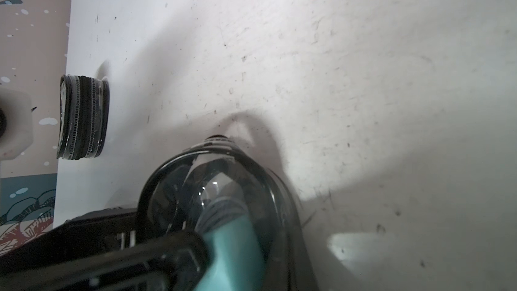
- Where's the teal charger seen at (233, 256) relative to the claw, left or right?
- left
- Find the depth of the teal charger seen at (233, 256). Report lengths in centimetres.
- ~8.2cm
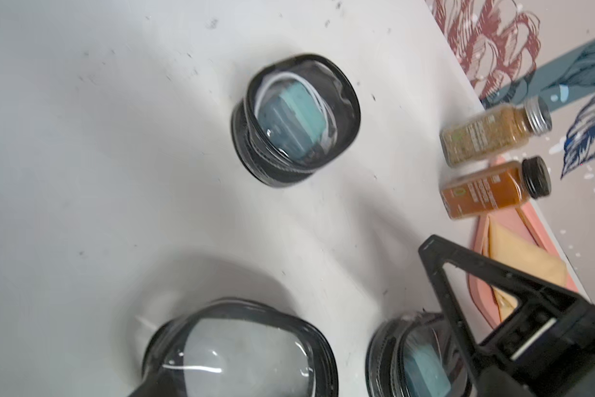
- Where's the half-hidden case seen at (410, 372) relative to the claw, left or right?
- right
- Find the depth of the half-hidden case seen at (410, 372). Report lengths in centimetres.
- ~25.6cm
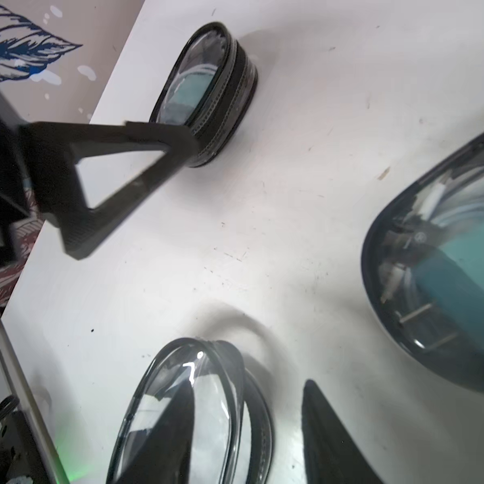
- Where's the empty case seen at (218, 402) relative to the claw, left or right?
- left
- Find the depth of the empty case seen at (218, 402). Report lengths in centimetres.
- ~13.6cm
